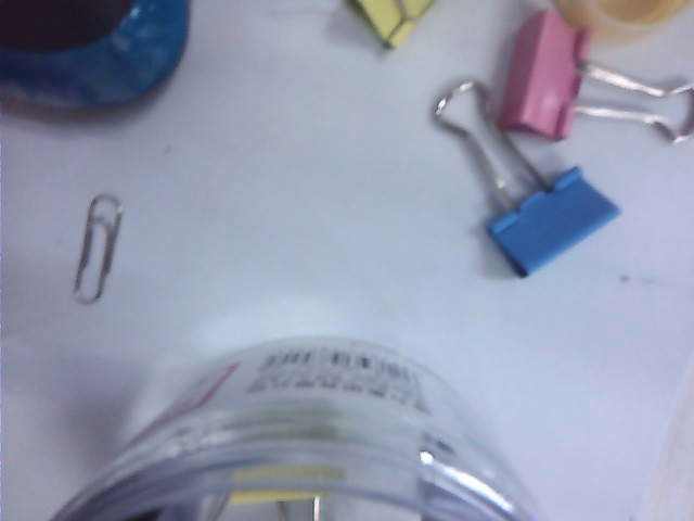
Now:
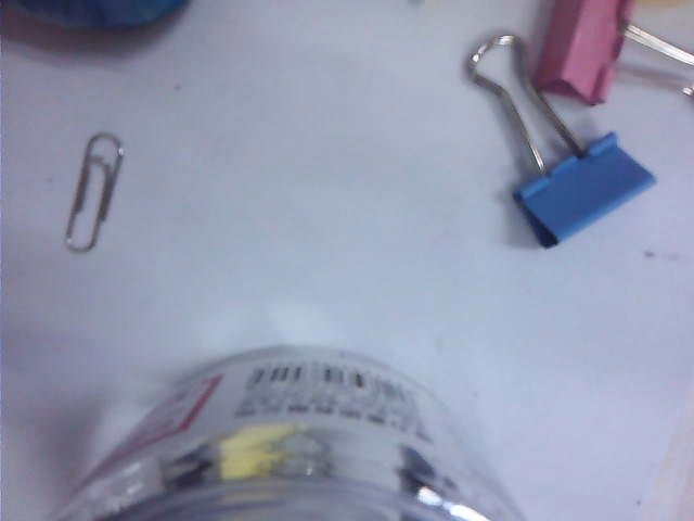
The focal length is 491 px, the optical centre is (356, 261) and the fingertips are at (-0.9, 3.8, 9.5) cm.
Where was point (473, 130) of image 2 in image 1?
[443, 172]
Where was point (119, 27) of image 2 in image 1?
[110, 103]
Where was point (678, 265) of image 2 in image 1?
[653, 287]
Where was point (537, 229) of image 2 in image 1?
[510, 261]
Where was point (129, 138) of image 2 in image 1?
[127, 195]
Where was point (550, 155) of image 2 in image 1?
[518, 191]
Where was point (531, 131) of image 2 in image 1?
[499, 170]
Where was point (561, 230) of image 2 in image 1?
[532, 262]
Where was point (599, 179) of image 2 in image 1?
[566, 211]
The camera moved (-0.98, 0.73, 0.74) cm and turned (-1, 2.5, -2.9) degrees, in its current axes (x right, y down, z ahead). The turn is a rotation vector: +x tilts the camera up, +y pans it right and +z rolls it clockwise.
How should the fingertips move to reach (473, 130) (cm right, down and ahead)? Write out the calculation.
In image 1: (443, 172)
Lens distortion: small
Without the rotation = (443, 172) rotated by (1, -2.5, 2.9) degrees = (426, 168)
Shift in x = 426 − 473 = -47 px
Pixels from centre = 426 − 356 = 70 px
Depth = (focal length × move right − pixels from centre × move ahead) ÷ shift = (491 × (-0.98) − 70 × 0.74) ÷ (-47) = (-481.18 − 51.8) ÷ (-47) = -532.98 ÷ (-47) = 11.3 cm
Right of the camera = (x − centre x) × depth ÷ focal length = (473 − 356) × 11.3 ÷ 491 = 2.7 cm
Down from the camera = (y − centre y) × depth ÷ focal length = (130 − 261) × 11.3 ÷ 491 = -3.0 cm
Offset = (right, down, depth) − fingertips = (2.7, -3.0, 11.3) − (-0.9, 3.8, 9.5) = (3.6, -6.8, 1.8) cm
Between the fingers? no
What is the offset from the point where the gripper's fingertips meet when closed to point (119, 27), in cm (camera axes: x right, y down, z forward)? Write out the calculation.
In image 1: (110, 103)
Lens distortion: small
Without the rotation = (110, 103) rotated by (1, -2.5, 2.9) degrees = (90, 77)
Shift in y = 77 − 27 = 50 px
Pixels from centre = 77 − 261 = -184 px
Depth = (focal length × move down − pixels from centre × move ahead) ÷ shift = (491 × 0.73 − (-184) × 0.74) ÷ 50 = (358.43 − (-136.16)) ÷ 50 = 494.59 ÷ 50 = 9.9 cm
Right of the camera = (x − centre x) × depth ÷ focal length = (119 − 356) × 9.9 ÷ 491 = -4.8 cm
Down from the camera = (y − centre y) × depth ÷ focal length = (27 − 261) × 9.9 ÷ 491 = -4.7 cm
Offset = (right, down, depth) − fingertips = (-4.8, -4.7, 9.9) − (-0.9, 3.8, 9.5) = (-3.9, -8.5, 0.4) cm
Between the fingers? no
